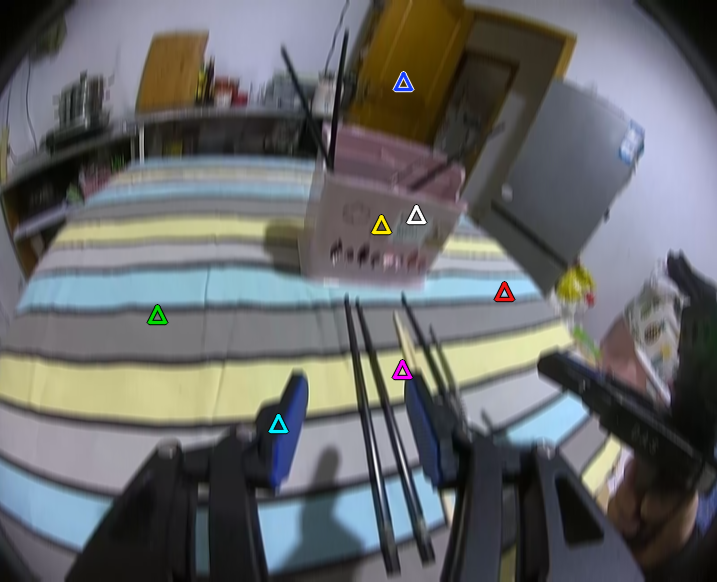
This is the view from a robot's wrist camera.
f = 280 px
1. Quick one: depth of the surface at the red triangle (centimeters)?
36.3 centimeters.
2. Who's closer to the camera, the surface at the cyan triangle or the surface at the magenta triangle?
The surface at the cyan triangle.
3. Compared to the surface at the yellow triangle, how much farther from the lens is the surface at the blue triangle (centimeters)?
105.6 centimeters.
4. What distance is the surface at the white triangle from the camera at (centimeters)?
23.8 centimeters.
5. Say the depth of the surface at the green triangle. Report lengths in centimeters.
18.8 centimeters.
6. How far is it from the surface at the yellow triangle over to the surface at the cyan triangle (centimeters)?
20.0 centimeters.
